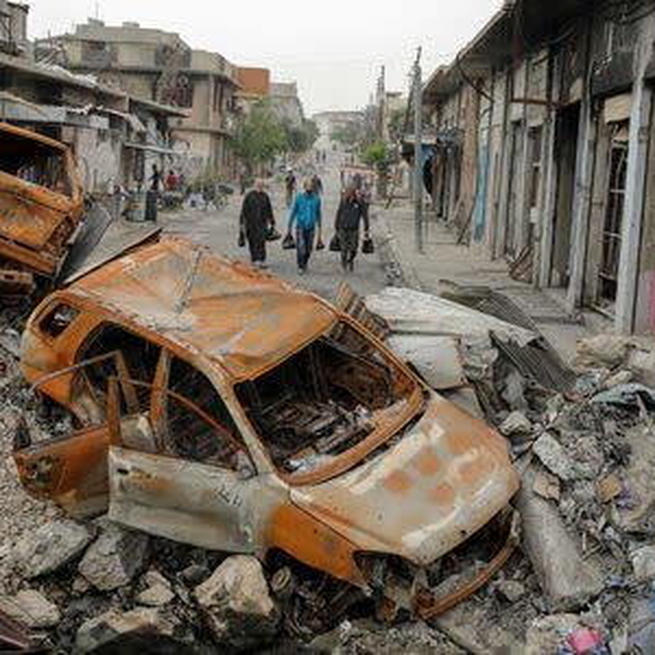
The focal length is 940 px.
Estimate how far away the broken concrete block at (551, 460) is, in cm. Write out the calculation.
Edges: (536, 438), (574, 477)
True size ~ 35.1 cm
Size in the image = sqrt((574 - 536)**2 + (477 - 438)**2) = 54 px
Depth = focal length * true size / size in the image = 940 * 35.1 / 54 = 611.0 cm
